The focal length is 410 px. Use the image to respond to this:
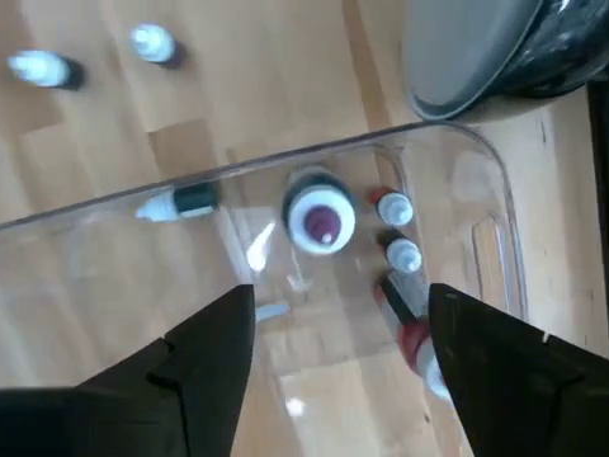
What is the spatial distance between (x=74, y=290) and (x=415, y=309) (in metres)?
0.23

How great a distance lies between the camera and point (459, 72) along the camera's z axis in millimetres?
180

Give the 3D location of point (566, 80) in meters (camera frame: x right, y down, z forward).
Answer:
(0.112, -0.063, 0.174)

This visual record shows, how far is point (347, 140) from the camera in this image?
0.26 meters

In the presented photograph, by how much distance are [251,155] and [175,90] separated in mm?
60

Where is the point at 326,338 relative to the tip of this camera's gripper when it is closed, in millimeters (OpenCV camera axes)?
(4, 59, 186)

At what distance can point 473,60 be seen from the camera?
17.2 cm

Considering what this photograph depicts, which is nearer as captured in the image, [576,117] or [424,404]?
[576,117]

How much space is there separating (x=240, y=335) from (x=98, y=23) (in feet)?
0.78

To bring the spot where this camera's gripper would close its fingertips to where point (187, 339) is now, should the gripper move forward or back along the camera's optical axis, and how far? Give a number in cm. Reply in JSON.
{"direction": "back", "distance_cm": 3.5}

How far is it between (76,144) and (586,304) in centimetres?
36.4

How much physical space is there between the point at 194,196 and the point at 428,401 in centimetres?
22.7

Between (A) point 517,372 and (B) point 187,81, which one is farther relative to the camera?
(B) point 187,81

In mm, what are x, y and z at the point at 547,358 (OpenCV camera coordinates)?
(39, 21, 65)

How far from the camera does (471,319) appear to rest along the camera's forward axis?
8.3cm

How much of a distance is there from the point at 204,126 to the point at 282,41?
0.07 meters

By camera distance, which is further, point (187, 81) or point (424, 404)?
point (424, 404)

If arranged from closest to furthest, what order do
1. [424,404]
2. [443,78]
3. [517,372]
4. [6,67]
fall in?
[517,372], [443,78], [6,67], [424,404]

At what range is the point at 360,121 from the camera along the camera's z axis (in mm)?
261

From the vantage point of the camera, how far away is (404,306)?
9.10 inches

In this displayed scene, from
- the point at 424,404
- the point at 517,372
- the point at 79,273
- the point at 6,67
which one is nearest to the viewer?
the point at 517,372

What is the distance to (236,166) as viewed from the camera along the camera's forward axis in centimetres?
26.5

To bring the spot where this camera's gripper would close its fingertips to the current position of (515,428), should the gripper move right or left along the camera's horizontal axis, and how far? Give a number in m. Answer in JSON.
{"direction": "right", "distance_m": 0.024}

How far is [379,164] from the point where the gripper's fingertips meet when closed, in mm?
173

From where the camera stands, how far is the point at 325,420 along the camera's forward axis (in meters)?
0.31

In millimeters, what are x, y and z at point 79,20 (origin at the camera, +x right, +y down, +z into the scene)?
(-132, -122, 242)

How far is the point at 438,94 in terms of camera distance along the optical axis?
196 millimetres
